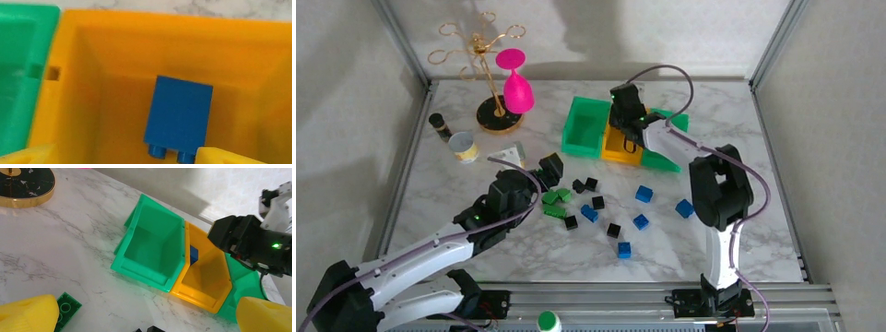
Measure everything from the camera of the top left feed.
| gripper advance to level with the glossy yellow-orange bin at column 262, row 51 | 6.9 centimeters |
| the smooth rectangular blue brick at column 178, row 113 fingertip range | 9.1 centimeters |
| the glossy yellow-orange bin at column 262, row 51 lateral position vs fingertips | 6.3 centimeters to the right |
